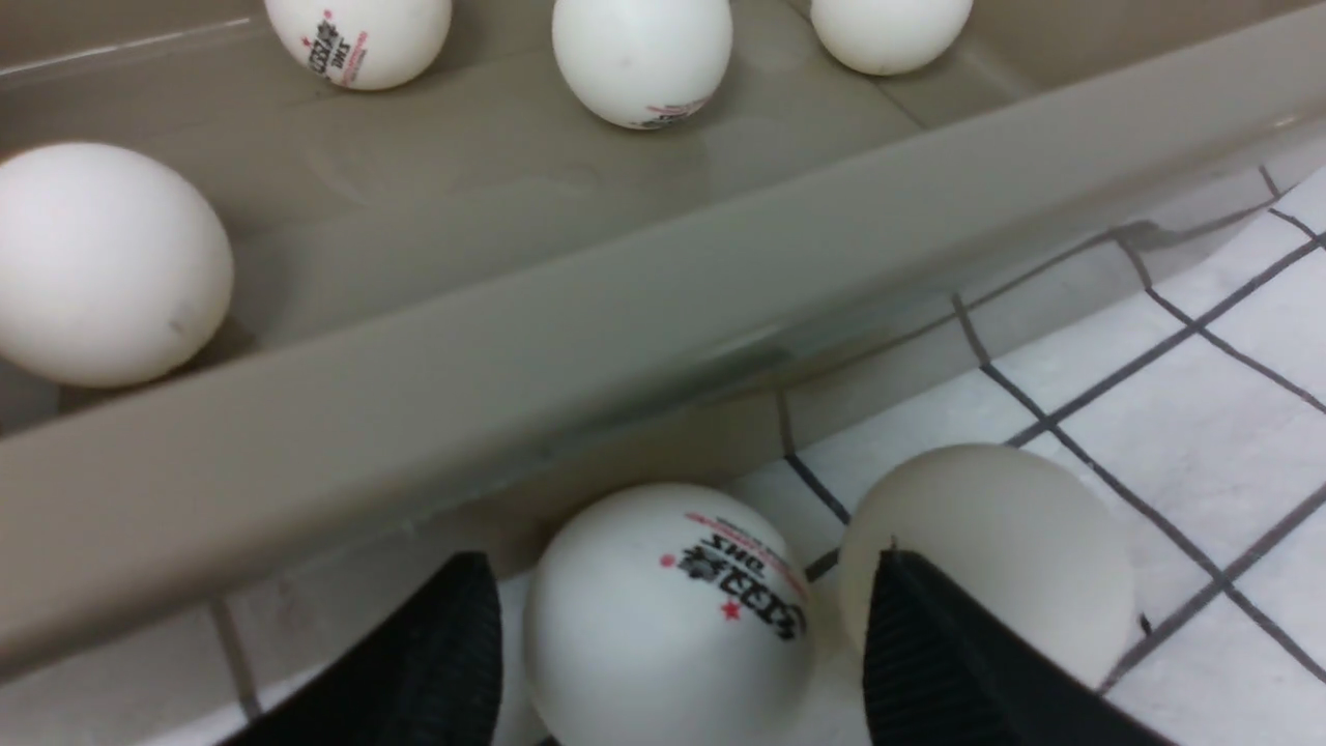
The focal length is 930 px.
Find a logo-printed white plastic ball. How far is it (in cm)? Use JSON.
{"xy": [669, 649], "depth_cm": 10.7}
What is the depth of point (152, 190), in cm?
15.2
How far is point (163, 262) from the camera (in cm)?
14.9
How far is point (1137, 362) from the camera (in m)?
0.196
